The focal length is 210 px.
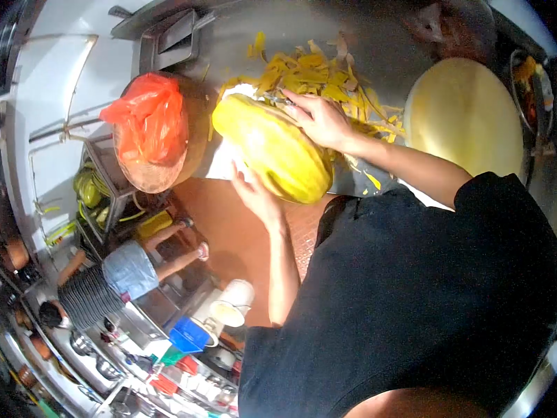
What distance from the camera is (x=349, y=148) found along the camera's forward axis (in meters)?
0.319

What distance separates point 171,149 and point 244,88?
26.6 centimetres

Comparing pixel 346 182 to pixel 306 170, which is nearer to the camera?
pixel 306 170

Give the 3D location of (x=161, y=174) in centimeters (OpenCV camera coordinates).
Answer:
(-36.2, -10.8, 59.0)

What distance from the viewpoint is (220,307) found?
171.0 cm

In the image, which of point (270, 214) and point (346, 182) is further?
point (346, 182)

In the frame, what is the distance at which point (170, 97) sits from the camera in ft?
1.340

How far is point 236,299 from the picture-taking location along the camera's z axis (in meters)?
1.690

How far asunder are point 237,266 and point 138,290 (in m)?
0.931

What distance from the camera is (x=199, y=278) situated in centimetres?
208.6

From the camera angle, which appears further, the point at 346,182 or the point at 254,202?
the point at 346,182

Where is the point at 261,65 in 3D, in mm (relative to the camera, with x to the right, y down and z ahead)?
(-44, -388, 487)

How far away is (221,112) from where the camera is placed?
0.434 m

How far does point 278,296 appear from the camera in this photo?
42.6cm

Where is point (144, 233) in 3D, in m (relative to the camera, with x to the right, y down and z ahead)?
(-1.280, 0.241, 1.760)

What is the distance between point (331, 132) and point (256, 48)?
387mm

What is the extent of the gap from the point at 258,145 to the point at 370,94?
1.056 feet

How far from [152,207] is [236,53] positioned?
1.661 metres

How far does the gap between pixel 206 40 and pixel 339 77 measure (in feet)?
1.404

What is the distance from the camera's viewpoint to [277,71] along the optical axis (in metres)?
0.478

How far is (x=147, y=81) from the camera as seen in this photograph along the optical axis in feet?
1.363
